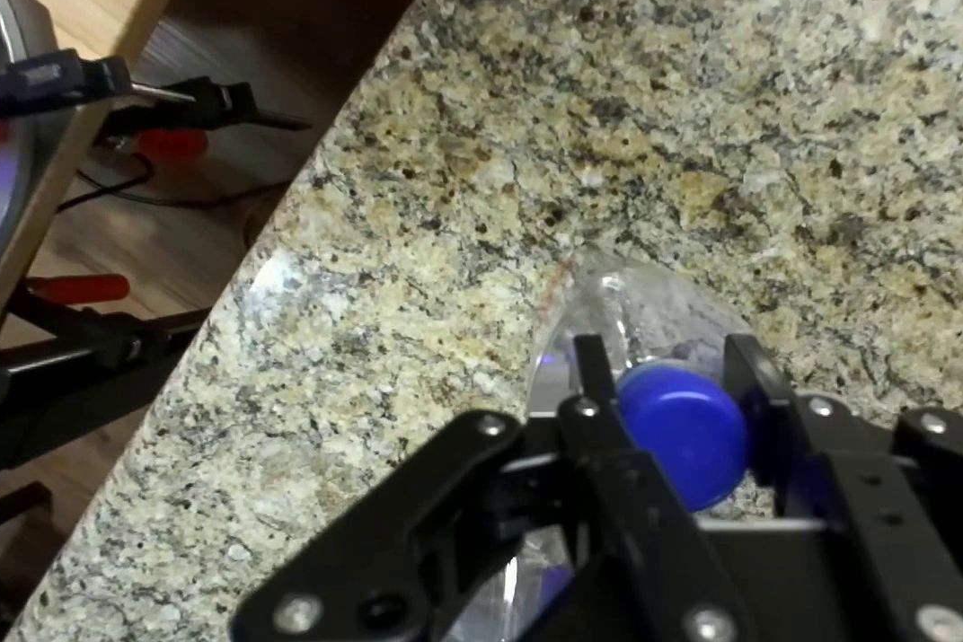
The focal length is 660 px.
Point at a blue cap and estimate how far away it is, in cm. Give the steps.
Position in the image: (684, 420)
Opposite edges: (641, 367), (735, 486)
Size in the image = sqrt((735 - 641)**2 + (486 - 367)**2) = 152 px
Real size ~ 3.3 cm
Distance = focal length * real size / size in the image = 660 * 3.3 / 152 = 14.3 cm
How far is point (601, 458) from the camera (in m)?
0.103
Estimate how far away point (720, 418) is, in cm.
14.0
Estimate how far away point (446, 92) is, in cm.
30.8
